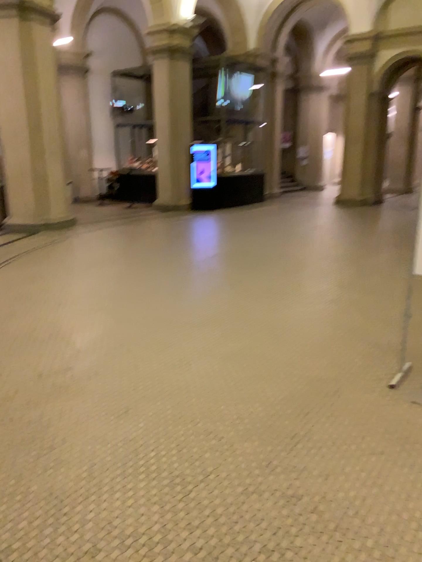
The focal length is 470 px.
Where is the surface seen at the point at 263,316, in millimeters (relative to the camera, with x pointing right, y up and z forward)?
(498, -384, 4328)

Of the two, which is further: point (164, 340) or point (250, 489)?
point (164, 340)

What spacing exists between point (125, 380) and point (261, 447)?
3.68ft

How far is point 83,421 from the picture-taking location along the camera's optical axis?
2664 mm

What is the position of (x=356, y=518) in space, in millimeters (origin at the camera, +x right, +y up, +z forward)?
(615, -1027, 1965)

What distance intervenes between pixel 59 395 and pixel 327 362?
187 cm

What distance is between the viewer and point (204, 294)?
4.97m

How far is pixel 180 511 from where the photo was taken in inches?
78.9

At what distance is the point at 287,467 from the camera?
7.46ft

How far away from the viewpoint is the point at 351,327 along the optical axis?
13.2ft

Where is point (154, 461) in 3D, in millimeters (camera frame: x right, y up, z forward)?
(-280, -929, 2322)

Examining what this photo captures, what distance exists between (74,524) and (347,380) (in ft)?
6.35

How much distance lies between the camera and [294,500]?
2062 millimetres

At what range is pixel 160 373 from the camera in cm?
324

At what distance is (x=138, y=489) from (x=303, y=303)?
2.90 meters

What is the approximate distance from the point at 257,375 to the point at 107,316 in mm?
1749

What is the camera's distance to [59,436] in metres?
2.53

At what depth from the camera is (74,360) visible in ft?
11.3

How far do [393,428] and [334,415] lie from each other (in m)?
0.32
